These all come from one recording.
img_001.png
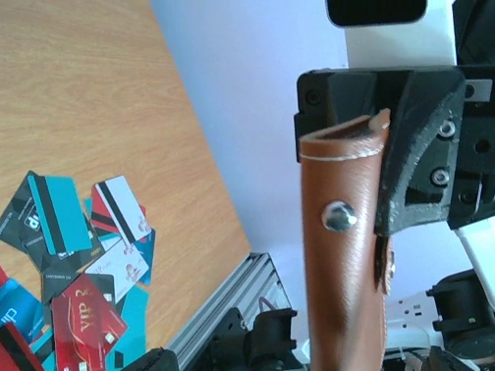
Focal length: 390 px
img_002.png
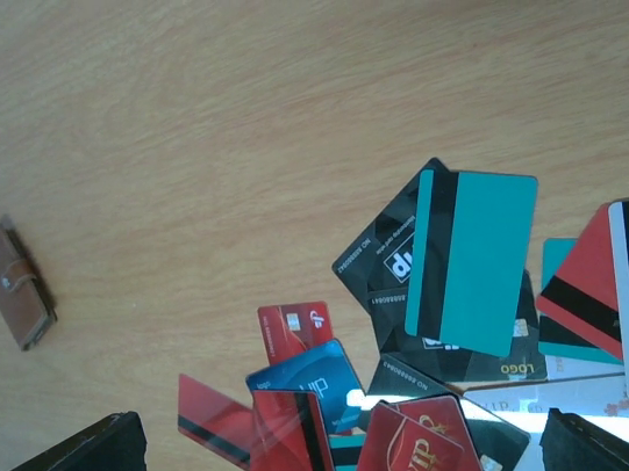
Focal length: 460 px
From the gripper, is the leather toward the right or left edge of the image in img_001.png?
right
